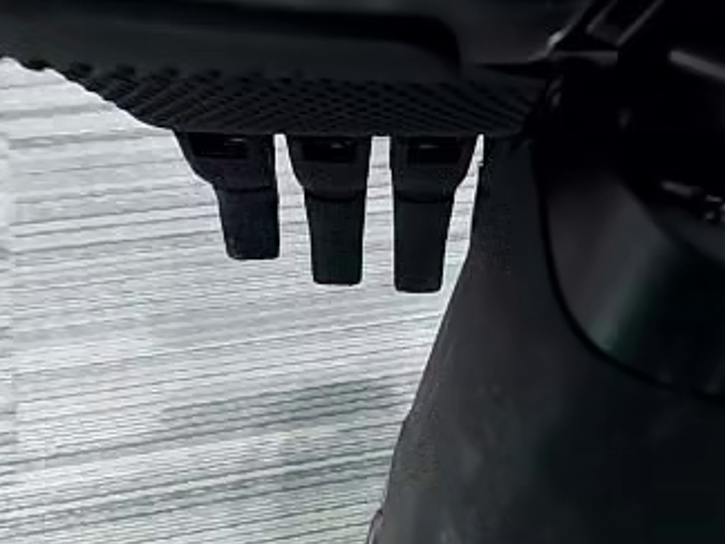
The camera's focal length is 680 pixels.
Please determine whether the point at (224, 372) is closer to the camera than the point at (616, 529). Yes or no?
No
depth check: the point at (189, 513) vs the point at (92, 137), which is farther
Answer in a sentence.
As for the point at (189, 513) and the point at (92, 137), the farther away is the point at (92, 137).
Measure how much further back the point at (146, 513) is relative to the point at (457, 451). Report lengths in cm. Answer in a sentence.
Measured from the camera, the point at (146, 513) sits behind the point at (457, 451) by 42.9 centimeters.
Where along the depth axis is the point at (408, 442), counting from the camera, in cm? Answer in a sentence.
In this image, the depth of the point at (408, 442) is roughly 9.7 centimeters.
How far is the point at (457, 451) to the point at (146, 513), in cm? Answer in a sentence.
In the real scene, the point at (457, 451) and the point at (146, 513) are separated by 48.7 centimeters, point to point.
